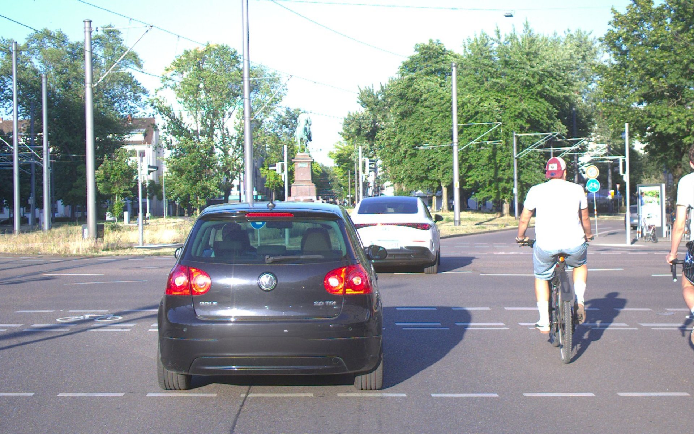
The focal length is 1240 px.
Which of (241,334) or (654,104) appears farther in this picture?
(654,104)

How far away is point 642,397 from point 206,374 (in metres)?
3.30

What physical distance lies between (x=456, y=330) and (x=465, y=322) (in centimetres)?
87

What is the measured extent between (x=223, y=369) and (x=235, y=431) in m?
0.77

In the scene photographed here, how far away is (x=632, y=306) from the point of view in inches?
654

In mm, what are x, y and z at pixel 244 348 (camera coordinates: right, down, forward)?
(-713, 960, 8836)

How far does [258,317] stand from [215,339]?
0.34 metres

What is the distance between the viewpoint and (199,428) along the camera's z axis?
810cm

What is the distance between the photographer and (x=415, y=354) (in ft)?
38.3

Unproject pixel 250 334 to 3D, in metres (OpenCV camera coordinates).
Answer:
(-0.66, 0.85, 8.72)

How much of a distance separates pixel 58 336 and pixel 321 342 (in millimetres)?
5414

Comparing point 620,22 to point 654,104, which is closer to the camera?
point 654,104

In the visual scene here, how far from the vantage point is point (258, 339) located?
856 cm

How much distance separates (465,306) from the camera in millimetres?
16398

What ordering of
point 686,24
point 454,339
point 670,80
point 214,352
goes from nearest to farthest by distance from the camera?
point 214,352 < point 454,339 < point 670,80 < point 686,24

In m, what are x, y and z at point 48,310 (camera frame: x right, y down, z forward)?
(-3.87, 1.27, 16.20)

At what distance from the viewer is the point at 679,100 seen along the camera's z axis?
175 ft

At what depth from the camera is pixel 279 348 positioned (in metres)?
8.84

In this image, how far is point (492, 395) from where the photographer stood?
953 centimetres

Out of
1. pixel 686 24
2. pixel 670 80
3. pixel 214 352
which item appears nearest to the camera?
pixel 214 352

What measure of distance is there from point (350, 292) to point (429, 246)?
13.2m

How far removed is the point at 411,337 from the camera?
13089 millimetres

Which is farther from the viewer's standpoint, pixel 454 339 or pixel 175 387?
pixel 454 339
